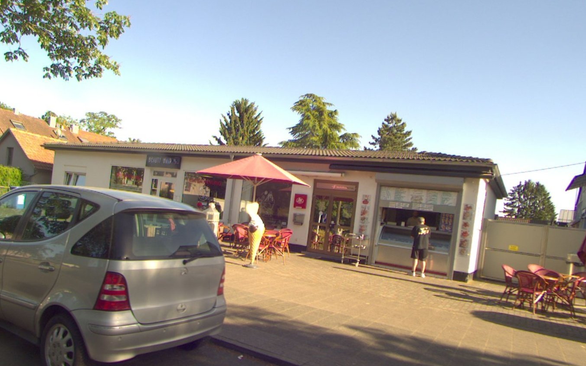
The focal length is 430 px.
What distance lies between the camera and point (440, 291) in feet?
34.3

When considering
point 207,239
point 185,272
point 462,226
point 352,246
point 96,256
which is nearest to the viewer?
point 96,256

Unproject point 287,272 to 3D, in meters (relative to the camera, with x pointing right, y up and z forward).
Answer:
(-0.13, -2.13, 10.52)

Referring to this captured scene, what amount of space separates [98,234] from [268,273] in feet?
22.6

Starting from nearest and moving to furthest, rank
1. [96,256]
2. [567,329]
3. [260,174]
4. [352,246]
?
[96,256] < [567,329] < [260,174] < [352,246]

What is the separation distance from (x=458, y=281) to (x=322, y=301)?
694 cm

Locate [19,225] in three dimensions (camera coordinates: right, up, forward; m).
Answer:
(-2.58, -0.38, 3.84)

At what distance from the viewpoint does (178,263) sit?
11.8ft

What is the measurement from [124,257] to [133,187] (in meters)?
17.6

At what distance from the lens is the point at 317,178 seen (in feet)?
50.3

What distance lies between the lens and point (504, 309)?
9179 mm

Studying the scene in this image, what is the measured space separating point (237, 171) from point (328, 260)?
4.20 m

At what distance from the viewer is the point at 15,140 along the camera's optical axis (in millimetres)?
24129

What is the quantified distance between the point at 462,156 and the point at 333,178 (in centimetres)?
412

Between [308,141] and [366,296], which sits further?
[308,141]

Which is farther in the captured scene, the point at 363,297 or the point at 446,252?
the point at 446,252

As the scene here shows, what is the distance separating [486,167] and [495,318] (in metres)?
5.65

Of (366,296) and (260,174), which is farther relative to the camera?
(260,174)

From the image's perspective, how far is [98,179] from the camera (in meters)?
20.7

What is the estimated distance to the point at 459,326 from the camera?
6.91 m

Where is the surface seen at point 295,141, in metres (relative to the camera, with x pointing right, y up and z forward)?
(0.16, 4.39, 48.37)

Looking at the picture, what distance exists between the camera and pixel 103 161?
20628mm

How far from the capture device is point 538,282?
8.94 m
